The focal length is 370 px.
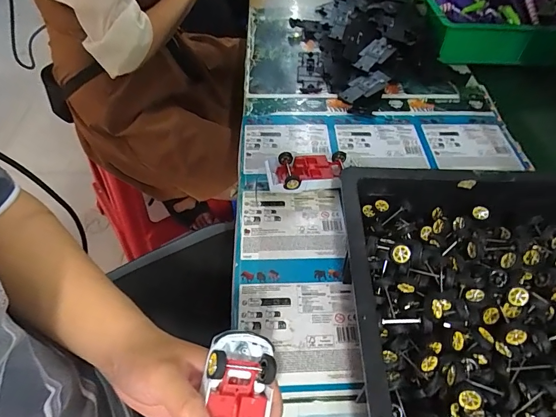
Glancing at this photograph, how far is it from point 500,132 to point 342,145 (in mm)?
273

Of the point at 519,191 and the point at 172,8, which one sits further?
the point at 172,8

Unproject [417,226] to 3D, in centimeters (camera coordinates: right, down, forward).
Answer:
(16.5, 2.1, 42.7)

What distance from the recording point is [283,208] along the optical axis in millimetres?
490

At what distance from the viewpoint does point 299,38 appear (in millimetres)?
758

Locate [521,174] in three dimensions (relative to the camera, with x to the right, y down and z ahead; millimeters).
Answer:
(275, -38, 407)

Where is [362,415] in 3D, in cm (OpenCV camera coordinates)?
(7.9, 19.3, 33.9)

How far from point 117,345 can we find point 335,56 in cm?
60.1

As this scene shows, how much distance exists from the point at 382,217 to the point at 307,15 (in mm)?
604

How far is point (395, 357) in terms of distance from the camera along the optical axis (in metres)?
0.31

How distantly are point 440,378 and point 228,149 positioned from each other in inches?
25.10

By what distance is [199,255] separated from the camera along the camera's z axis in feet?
1.93

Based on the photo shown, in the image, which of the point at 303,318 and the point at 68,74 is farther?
the point at 68,74

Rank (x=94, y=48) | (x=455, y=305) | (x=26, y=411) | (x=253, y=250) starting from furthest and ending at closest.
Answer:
(x=94, y=48)
(x=253, y=250)
(x=455, y=305)
(x=26, y=411)

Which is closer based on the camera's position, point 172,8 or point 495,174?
point 495,174

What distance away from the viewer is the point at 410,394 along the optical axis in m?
0.32

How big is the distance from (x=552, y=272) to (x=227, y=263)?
418mm

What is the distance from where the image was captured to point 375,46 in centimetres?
67.7

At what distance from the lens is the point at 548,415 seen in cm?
28.8

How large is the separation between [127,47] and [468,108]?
2.010 ft

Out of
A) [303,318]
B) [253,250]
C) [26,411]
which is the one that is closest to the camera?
[26,411]

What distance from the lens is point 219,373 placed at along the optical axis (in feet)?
0.89

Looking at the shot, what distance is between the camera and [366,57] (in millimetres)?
664
